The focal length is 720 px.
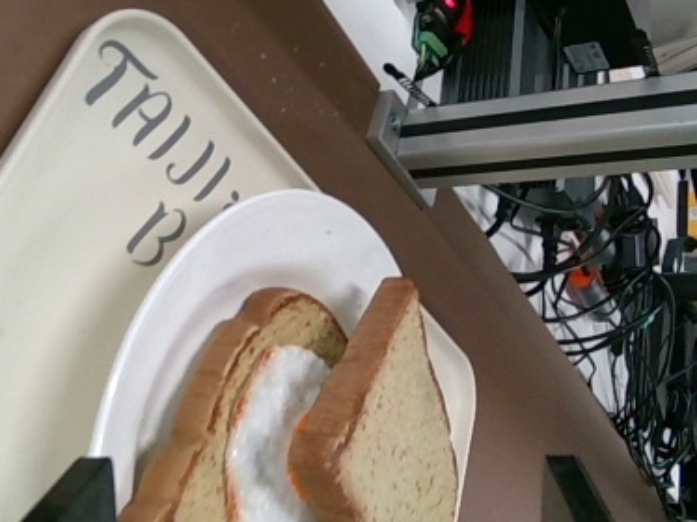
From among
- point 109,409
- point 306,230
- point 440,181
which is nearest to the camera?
point 109,409

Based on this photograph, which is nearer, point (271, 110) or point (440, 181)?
point (271, 110)

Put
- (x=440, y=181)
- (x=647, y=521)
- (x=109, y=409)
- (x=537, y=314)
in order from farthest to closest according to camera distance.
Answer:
(x=647, y=521) > (x=537, y=314) > (x=440, y=181) > (x=109, y=409)

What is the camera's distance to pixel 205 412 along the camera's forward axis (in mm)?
272

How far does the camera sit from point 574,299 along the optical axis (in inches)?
31.83

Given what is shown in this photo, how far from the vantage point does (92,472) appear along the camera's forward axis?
14.6 centimetres

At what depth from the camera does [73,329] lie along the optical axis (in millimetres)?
259

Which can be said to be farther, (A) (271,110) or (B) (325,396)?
(A) (271,110)

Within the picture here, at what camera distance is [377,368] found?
303mm

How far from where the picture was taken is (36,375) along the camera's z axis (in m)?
0.246

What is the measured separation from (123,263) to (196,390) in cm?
5.6

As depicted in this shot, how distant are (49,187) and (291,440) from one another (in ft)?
0.408

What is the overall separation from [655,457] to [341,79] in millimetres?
972

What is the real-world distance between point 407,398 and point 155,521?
12.9 centimetres

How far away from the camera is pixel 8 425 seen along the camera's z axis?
9.37 inches

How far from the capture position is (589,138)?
384 mm

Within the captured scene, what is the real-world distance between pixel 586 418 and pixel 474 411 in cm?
35.6

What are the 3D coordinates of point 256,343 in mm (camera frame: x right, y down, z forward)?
(-38, 34, 303)

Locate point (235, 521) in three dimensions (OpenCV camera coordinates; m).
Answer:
(-0.041, 0.094, 0.272)

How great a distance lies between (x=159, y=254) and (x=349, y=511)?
123mm

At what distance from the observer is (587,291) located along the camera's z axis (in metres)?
0.805

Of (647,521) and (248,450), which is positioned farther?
(647,521)

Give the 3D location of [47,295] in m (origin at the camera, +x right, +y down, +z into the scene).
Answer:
(-0.102, 0.011, 0.249)
